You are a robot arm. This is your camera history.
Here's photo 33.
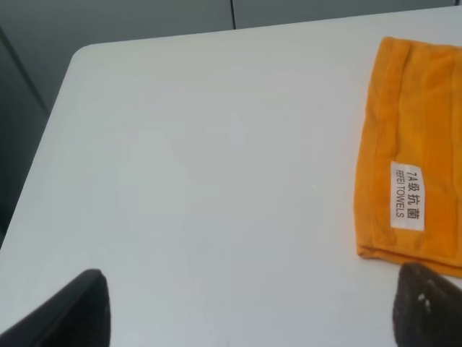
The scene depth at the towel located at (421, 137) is 19 inches.
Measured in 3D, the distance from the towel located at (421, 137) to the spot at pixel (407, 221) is 4 inches.
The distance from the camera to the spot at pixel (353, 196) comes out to 18 inches.
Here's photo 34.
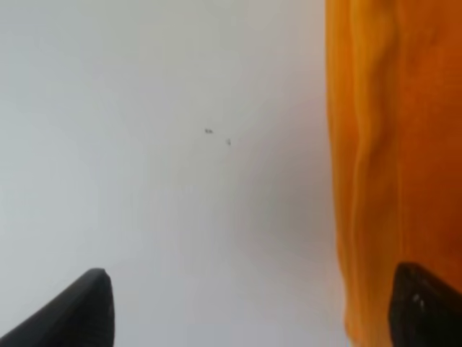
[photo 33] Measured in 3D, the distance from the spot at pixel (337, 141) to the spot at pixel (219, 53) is 9 inches.
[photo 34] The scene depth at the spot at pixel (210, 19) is 6 inches.
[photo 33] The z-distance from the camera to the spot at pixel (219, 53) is 25 inches.
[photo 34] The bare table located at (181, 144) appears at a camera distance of 7 inches.
